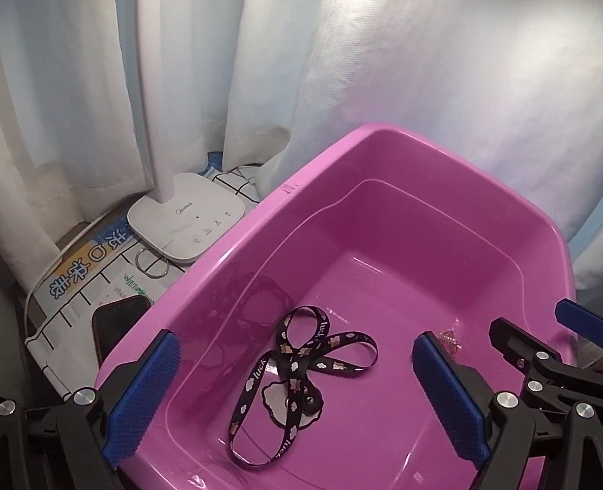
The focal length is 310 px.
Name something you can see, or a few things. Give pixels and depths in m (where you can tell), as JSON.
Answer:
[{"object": "dark phone", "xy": [119, 320], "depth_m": 0.312}, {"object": "clip", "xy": [450, 338], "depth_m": 0.355}, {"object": "metal ring", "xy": [154, 269]}, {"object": "black patterned lanyard", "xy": [297, 381], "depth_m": 0.287}, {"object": "pink plastic tub", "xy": [399, 213], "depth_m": 0.355}]

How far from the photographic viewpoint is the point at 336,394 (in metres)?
0.30

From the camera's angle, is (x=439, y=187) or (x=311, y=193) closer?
(x=311, y=193)

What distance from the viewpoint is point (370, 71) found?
24.0 cm

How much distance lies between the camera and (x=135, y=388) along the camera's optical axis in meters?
0.07

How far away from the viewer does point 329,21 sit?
214 mm

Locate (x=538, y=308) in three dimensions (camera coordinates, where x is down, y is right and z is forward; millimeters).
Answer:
(59, 223, 229)

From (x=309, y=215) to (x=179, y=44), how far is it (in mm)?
263

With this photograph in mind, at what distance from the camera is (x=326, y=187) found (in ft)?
0.84

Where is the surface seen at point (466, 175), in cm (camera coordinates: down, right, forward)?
(-7.2, 17.0, 28.6)

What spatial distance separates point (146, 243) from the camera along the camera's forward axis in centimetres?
38.9

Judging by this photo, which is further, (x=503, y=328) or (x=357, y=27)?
(x=357, y=27)

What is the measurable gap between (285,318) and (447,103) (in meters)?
0.30

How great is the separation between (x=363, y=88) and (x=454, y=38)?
0.402ft

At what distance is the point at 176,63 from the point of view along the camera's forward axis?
311mm

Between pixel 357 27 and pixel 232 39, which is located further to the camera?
pixel 232 39

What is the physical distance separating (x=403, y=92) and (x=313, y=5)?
163 millimetres

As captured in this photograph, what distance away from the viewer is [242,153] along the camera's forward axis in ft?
1.59
